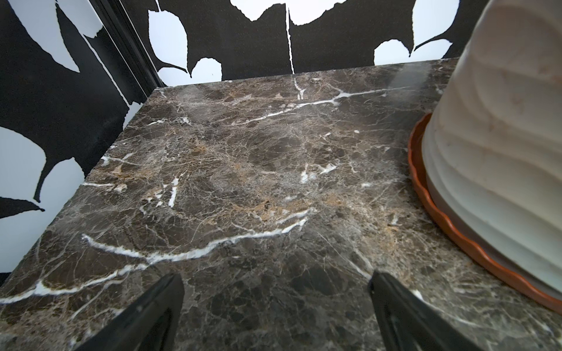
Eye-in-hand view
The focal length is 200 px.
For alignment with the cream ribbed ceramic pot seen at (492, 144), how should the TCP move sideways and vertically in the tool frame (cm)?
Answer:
13.0 to the right; 4.8 up
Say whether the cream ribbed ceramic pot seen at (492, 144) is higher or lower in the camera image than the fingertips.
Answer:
Higher
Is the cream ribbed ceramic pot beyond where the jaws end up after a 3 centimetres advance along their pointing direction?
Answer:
Yes
